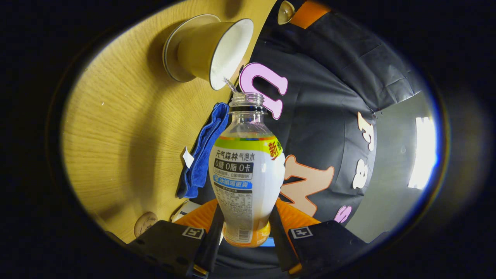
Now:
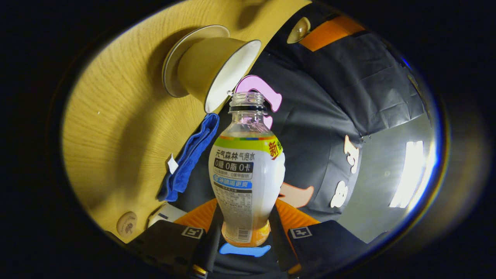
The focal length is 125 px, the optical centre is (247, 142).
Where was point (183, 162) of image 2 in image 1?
[199, 154]
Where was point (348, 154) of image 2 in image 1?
[363, 131]
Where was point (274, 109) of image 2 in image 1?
[282, 92]
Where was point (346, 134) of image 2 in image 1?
[358, 111]
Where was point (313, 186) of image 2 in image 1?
[333, 167]
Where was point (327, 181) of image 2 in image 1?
[346, 160]
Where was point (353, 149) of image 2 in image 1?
[367, 126]
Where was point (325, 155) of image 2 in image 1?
[341, 134]
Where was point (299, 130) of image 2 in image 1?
[311, 111]
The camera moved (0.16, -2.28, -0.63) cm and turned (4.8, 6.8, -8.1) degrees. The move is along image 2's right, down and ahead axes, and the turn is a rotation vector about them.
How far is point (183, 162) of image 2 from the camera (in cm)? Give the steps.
Match in image 1: (199, 154)
Lens distortion: too large to triangulate
Depth: about 37.0 cm
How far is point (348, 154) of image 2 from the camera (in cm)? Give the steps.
Match in image 1: (363, 131)
Lens distortion: too large to triangulate
Depth: about 83.9 cm
